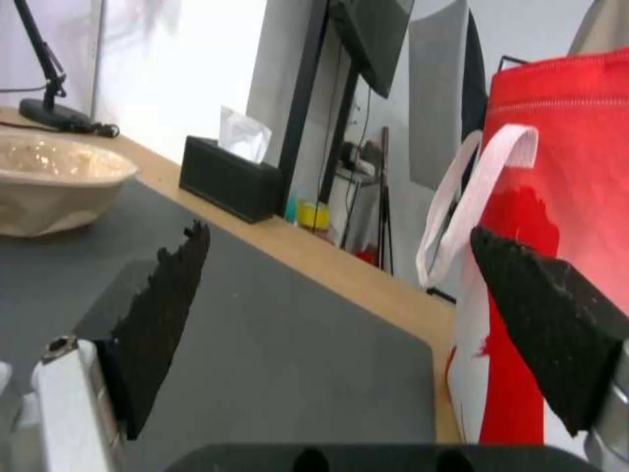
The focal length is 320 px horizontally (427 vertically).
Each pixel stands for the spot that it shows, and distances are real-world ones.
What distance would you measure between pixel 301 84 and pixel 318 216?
379 millimetres

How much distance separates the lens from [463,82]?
4.496ft

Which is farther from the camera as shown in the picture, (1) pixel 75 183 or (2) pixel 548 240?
(1) pixel 75 183

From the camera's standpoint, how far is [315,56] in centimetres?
92.0

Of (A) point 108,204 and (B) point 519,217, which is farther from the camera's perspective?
(A) point 108,204

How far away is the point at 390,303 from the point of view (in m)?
0.600

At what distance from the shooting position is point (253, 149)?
75.4cm

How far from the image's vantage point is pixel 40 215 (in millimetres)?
377

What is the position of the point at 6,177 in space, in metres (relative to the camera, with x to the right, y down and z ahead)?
(-0.326, -0.045, 0.333)

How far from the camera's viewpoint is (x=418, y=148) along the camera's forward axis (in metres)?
1.817

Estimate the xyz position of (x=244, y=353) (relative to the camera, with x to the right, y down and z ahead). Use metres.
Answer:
(-0.078, 0.097, 0.347)

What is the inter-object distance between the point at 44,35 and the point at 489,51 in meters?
2.729

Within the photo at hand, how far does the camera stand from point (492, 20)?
2.449 meters

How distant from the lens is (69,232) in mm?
409

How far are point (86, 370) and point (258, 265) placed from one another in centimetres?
45.0

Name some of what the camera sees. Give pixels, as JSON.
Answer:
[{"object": "clear lid", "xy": [52, 183]}]

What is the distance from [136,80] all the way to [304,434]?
0.988 m
